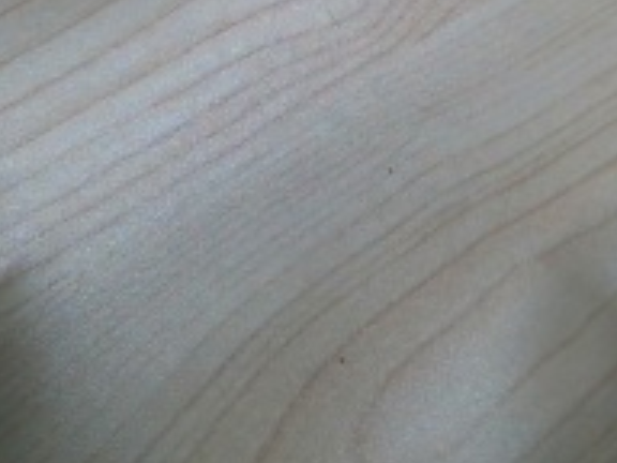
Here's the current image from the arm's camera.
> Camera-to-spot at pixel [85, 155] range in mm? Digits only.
110
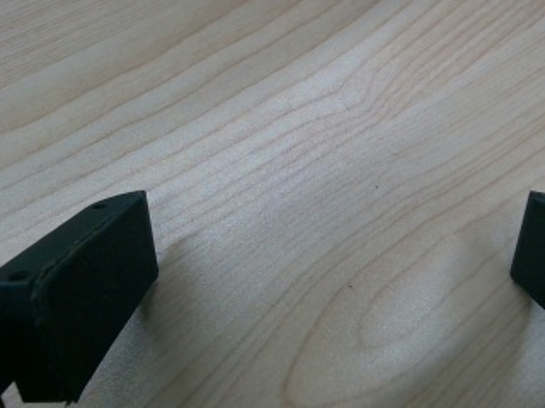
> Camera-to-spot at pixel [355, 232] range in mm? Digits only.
104
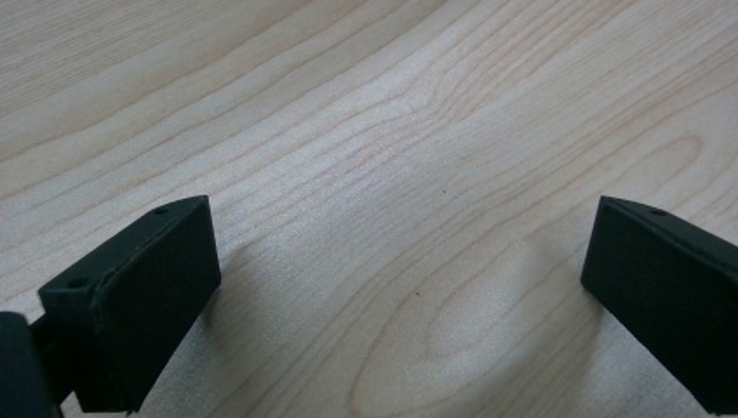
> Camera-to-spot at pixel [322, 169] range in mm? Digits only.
115
